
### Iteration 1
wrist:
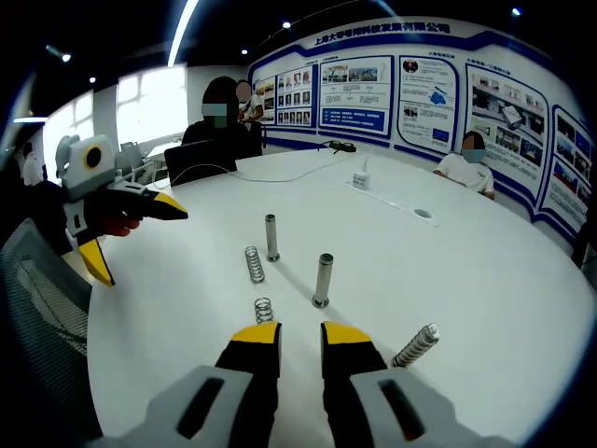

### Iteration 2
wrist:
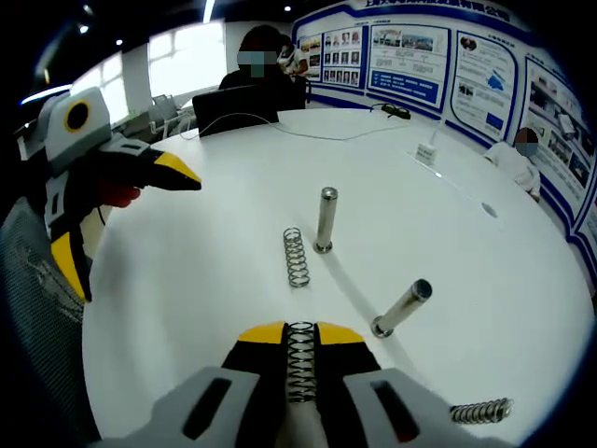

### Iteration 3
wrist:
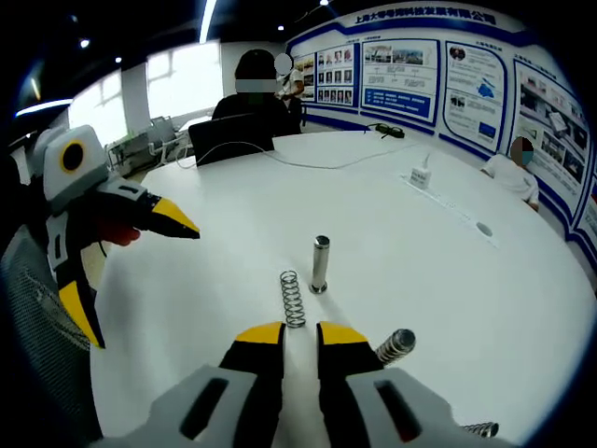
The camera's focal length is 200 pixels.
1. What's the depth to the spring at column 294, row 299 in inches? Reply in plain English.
Approximately 6.5 inches.
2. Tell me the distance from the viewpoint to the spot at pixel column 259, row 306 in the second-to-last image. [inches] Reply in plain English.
It's 5.2 inches away.
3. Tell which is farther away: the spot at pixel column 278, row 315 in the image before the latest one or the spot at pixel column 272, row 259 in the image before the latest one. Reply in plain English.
The spot at pixel column 272, row 259 in the image before the latest one is further away.
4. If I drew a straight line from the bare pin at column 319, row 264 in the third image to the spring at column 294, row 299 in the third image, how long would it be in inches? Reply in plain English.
Roughly 1.7 inches in a straight line.
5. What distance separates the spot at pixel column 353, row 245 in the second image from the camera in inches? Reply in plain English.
6.9 inches or so.
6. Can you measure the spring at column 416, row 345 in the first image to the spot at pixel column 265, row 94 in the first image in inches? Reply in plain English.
Approximately 179.7 inches.
